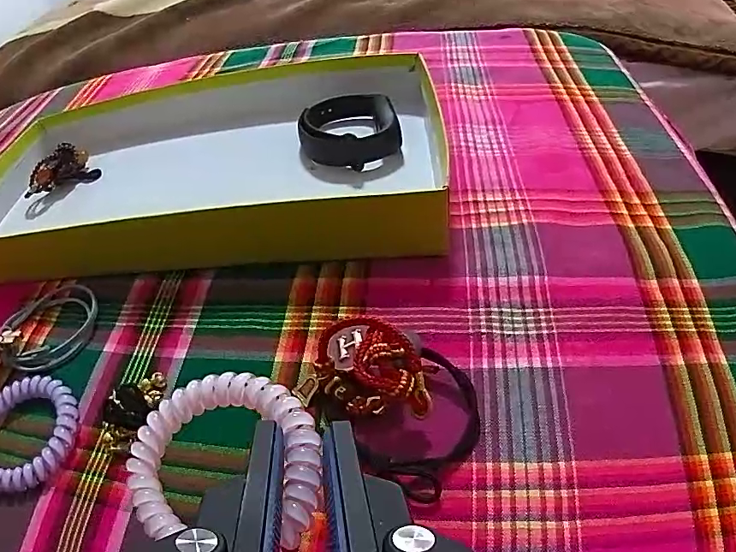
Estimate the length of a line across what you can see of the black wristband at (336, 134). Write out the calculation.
Actual span ~ 5.2 cm
Edges: (300, 141), (399, 124)
Span in the image = sqrt((399 - 300)**2 + (141 - 124)**2) = 100 px
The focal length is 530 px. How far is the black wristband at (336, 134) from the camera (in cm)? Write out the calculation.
Depth = focal length * actual span / span in the image = 530 * 5.2 / 100 = 27.6 cm
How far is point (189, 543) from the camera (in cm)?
7.8
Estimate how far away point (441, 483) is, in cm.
14.5
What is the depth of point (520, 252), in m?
0.203
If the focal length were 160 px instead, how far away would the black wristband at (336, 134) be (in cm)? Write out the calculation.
Depth = focal length * actual span / span in the image = 160 * 5.2 / 100 = 8.3 cm
